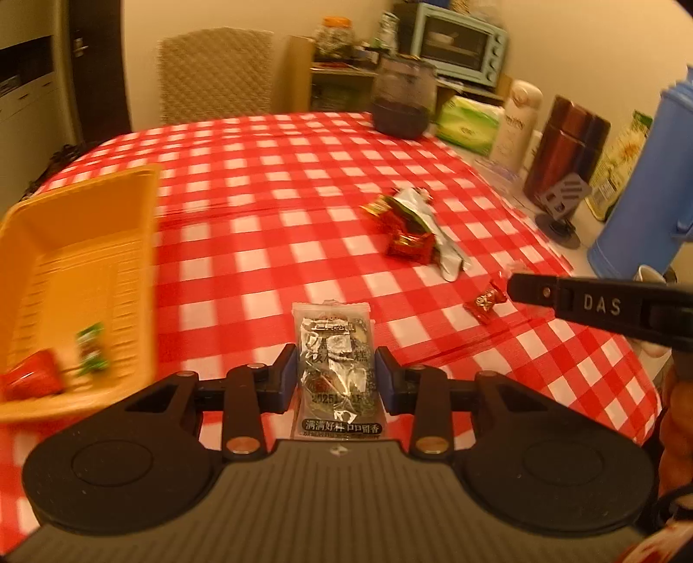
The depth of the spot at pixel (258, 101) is 1.086 metres.
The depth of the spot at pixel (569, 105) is 0.363 metres.
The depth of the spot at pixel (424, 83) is 0.521 metres.
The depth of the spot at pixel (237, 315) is 0.255 metres.
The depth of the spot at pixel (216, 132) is 0.541 metres.
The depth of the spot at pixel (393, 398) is 0.097 metres.
